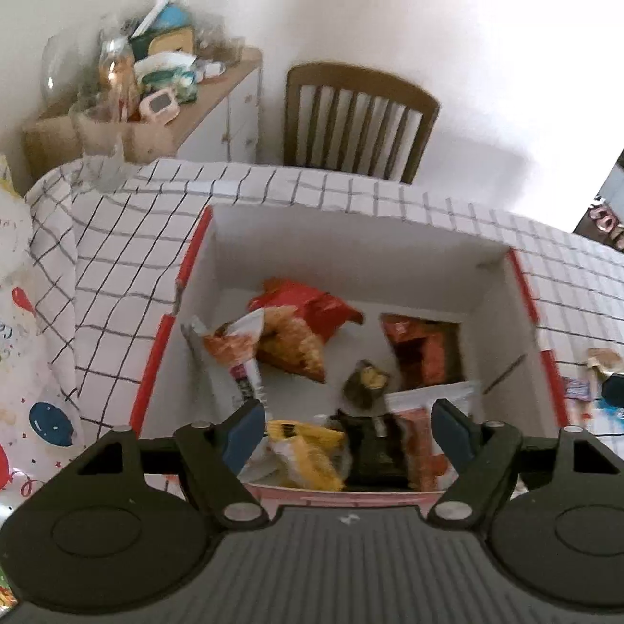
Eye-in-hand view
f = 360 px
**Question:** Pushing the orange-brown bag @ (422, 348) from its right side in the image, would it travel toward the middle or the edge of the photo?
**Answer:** the middle

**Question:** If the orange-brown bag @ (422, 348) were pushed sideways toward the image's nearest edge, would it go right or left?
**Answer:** right

